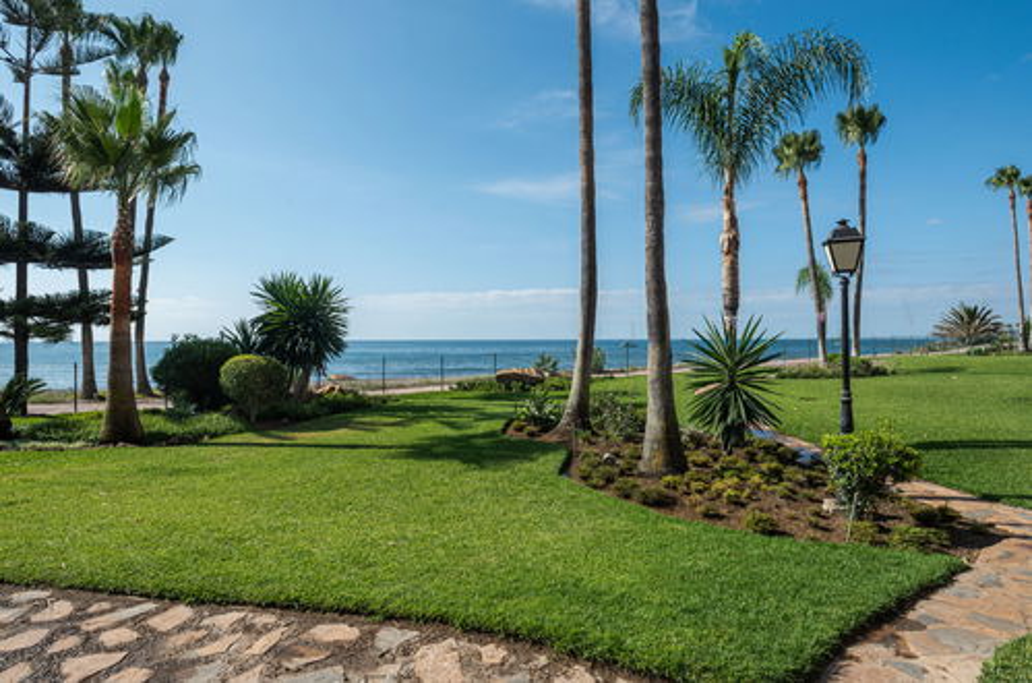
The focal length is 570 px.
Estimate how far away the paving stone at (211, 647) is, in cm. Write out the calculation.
Endpoints: (189, 657), (241, 633)
Real span: about 31.6 cm
Span in pixels = sqrt((241 - 189)^2 + (657 - 633)^2) = 57 px
Distance from the camera = focal length * real span / span in pixels = 570 * 31.6 / 57 = 316.0 cm
